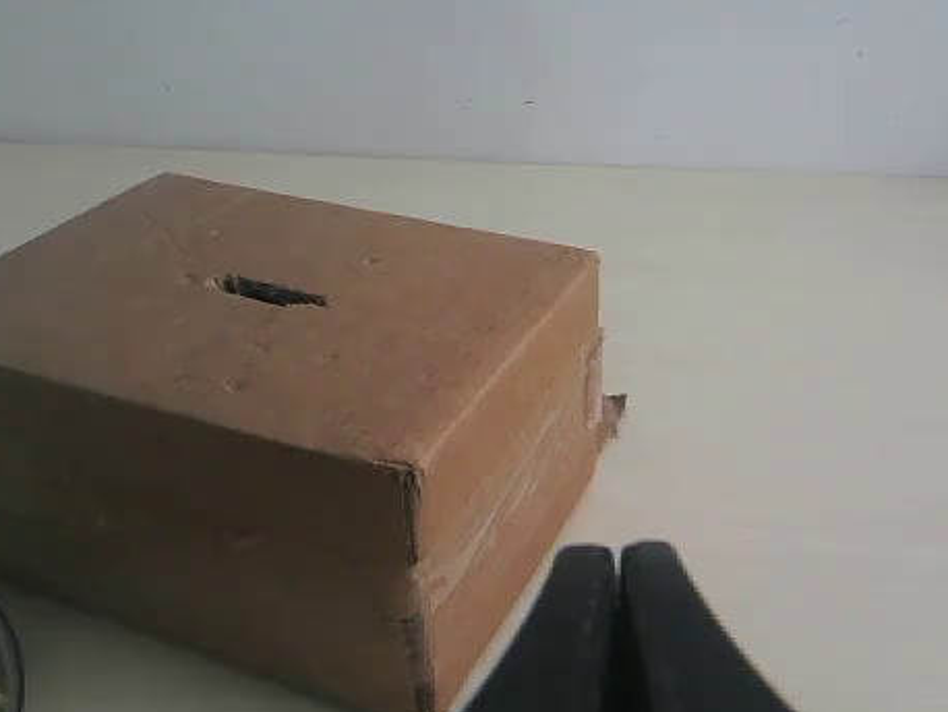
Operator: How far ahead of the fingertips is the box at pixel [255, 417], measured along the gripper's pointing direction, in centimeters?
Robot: 15.1 cm along the approach axis.
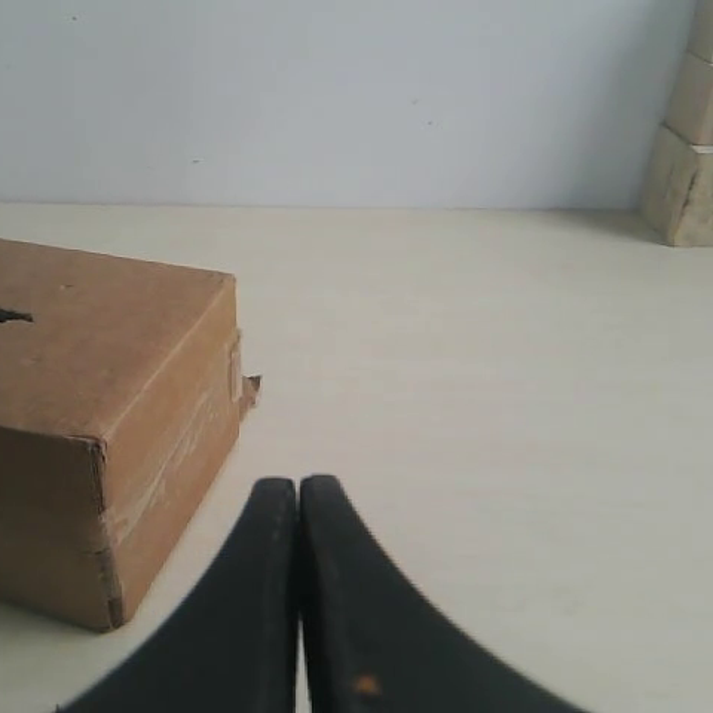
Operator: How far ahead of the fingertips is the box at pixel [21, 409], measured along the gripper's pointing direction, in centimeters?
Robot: 13.8 cm along the approach axis.
